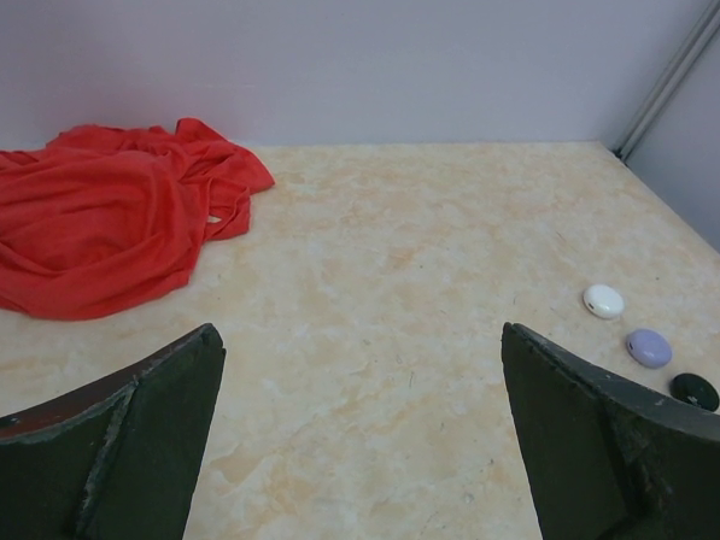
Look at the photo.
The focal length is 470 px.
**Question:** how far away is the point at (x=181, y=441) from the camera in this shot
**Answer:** 0.114 meters

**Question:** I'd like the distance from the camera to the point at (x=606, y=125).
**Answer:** 0.911 meters

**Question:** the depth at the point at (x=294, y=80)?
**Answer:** 0.657 meters

